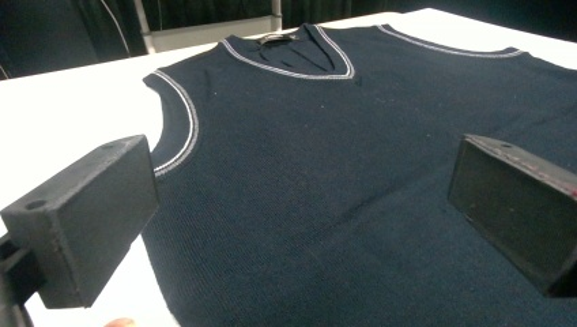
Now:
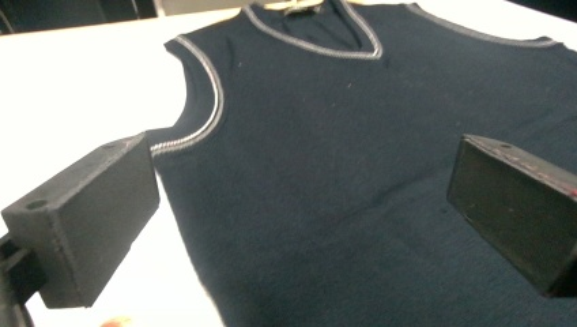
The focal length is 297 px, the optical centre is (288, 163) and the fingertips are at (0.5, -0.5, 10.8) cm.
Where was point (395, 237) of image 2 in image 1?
[366, 252]
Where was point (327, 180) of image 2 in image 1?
[298, 199]
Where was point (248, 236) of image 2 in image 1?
[216, 259]
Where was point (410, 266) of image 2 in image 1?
[381, 280]
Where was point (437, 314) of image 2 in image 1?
out of view
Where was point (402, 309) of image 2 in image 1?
[373, 324]
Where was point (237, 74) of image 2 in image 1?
[213, 102]
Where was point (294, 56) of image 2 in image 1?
[269, 82]
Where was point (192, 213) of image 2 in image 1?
[162, 240]
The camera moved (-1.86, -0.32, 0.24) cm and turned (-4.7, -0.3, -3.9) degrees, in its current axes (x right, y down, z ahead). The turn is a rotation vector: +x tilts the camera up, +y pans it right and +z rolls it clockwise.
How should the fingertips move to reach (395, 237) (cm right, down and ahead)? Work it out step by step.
Match in image 1: (366, 252)
Lens distortion: small
Corrected for the turn = (366, 252) rotated by (4.7, 0.3, 3.9) degrees = (361, 231)
Disparity in x = 361 - 395 = -34 px
Pixels from centre = 361 - 288 = 73 px
Depth = (focal length * move right - pixels from centre * move ahead) / disparity = (297 * (-1.86) - 73 * 0.24) / (-34) = (-552.42 - 17.52) / (-34) = -569.94 / (-34) = 16.8 cm
Right of the camera = (x - centre x) * depth / focal length = (395 - 288) * 16.8 / 297 = 6.1 cm
Down from the camera = (y - centre y) * depth / focal length = (237 - 163) * 16.8 / 297 = 4.2 cm
Offset = (right, down, depth) - fingertips = (6.1, 4.2, 16.8) - (0.5, -0.5, 10.8) = (5.6, 4.7, 6.0) cm
If I closed now, would that point be between the fingertips? no
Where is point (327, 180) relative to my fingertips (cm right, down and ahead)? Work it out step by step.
Match in image 1: (298, 199)
Lens distortion: small
Corrected for the turn = (298, 199) rotated by (4.7, 0.3, 3.9) degrees = (298, 175)
Disparity in x = 298 - 327 = -29 px
Pixels from centre = 298 - 288 = 10 px
Depth = (focal length * move right - pixels from centre * move ahead) / disparity = (297 * (-1.86) - 10 * 0.24) / (-29) = (-552.42 - 2.4) / (-29) = -554.82 / (-29) = 19.1 cm
Right of the camera = (x - centre x) * depth / focal length = (327 - 288) * 19.1 / 297 = 2.5 cm
Down from the camera = (y - centre y) * depth / focal length = (180 - 163) * 19.1 / 297 = 1.1 cm
Offset = (right, down, depth) - fingertips = (2.5, 1.1, 19.1) - (0.5, -0.5, 10.8) = (2.0, 1.6, 8.3) cm
If I closed now, would that point be between the fingertips? no
